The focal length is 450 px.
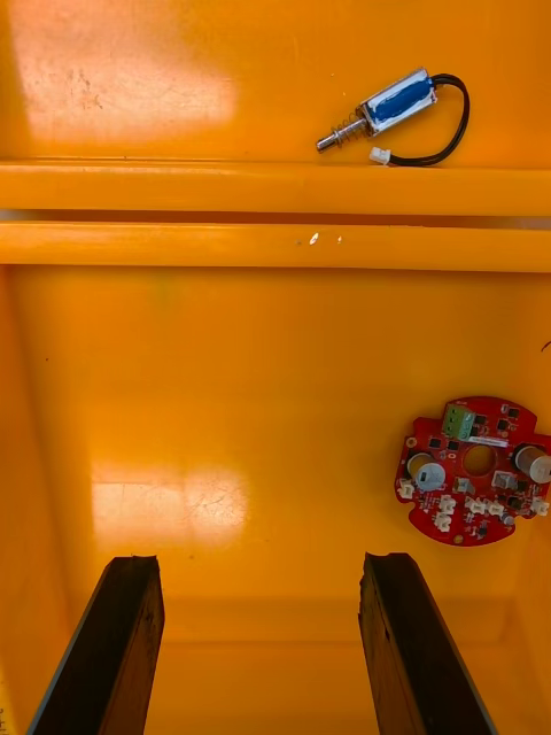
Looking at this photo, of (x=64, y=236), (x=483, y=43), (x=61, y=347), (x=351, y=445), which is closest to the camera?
(x=64, y=236)

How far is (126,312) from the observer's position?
0.231 meters

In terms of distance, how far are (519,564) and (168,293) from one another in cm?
28.0

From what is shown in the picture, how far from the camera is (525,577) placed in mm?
292

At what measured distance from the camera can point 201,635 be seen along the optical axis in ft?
1.014

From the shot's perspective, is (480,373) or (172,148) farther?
(480,373)

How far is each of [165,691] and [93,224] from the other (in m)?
0.297

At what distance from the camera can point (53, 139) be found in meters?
0.205

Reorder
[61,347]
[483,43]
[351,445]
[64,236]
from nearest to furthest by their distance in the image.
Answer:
[64,236], [483,43], [61,347], [351,445]

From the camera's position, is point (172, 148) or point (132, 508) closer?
point (172, 148)

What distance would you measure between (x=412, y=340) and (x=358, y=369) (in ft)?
0.105

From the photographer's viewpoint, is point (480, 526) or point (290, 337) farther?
point (480, 526)

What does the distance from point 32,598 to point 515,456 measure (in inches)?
11.39

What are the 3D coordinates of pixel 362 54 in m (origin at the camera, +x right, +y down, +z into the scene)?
(0.042, -0.131, 0.194)

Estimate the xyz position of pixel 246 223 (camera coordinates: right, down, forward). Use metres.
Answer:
(-0.007, -0.047, 0.161)

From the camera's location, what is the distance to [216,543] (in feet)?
0.926

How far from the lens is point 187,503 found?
271 mm

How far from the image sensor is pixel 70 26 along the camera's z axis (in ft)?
0.623

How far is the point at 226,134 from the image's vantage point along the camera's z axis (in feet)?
0.671

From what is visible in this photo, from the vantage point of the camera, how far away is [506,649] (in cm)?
30.7

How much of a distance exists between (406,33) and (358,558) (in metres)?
0.284

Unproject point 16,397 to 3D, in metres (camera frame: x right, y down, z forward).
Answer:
(-0.131, 0.022, 0.236)

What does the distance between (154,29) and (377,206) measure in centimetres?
12.8
